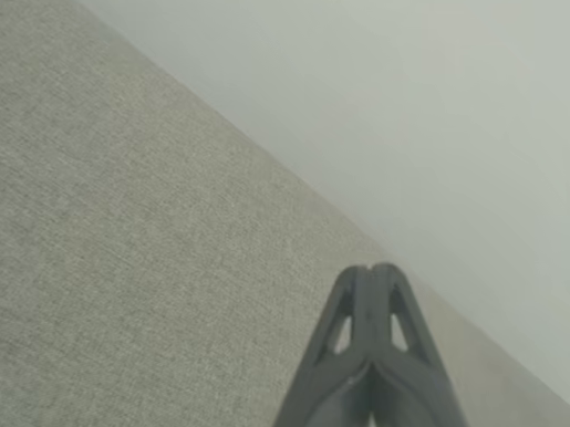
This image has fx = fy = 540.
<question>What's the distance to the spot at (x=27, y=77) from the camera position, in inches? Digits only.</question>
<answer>11.8</answer>
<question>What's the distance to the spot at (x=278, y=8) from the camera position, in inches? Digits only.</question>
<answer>23.2</answer>
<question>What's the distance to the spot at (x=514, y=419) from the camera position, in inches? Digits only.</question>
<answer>16.1</answer>
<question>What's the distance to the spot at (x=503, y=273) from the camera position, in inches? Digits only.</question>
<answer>28.7</answer>
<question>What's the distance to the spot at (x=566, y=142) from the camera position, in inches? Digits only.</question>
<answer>24.2</answer>
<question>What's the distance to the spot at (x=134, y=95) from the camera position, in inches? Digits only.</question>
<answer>14.1</answer>
